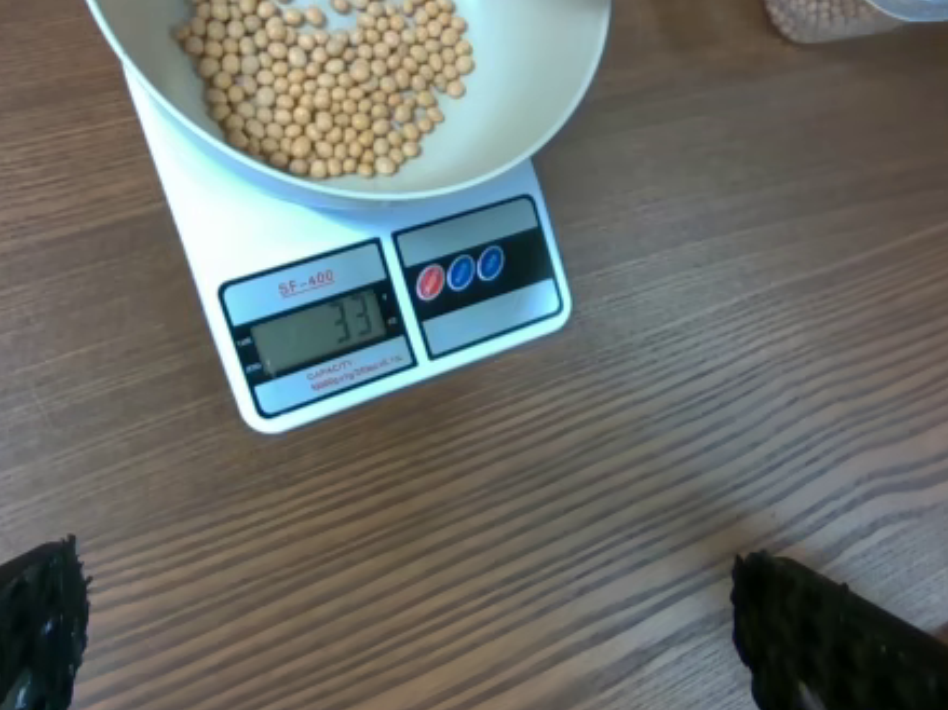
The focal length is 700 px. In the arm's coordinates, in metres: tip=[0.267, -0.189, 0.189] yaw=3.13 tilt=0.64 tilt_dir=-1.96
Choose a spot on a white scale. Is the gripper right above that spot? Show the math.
White scale: at (361, 301)
Going straight down, the gripper lands at: (294, 481)
Error right in the picture ≈ 0.023 m
Error up in the picture ≈ 0.073 m
Picture right, in the arm's axes = (cos(yaw), sin(yaw)) = (cos(3.13), sin(3.13)) = (-1.000, 0.012)
Picture up, in the arm's axes = (-sin(yaw), cos(yaw)) = (-0.012, -1.000)
Move = error right × picture right + error up × picture up = 0.023 × (-1.000, 0.012) + 0.073 × (-0.012, -1.000) = (-0.024, -0.073) m
Goal = tip + move = (0.267, -0.189) + (-0.024, -0.073) = (0.243, -0.262) m
Distance to move = √((-0.024)² + (-0.073)²) = 0.077 m
Lined up (within 0.02 m)? 0.077 ≥ 0.02, so no
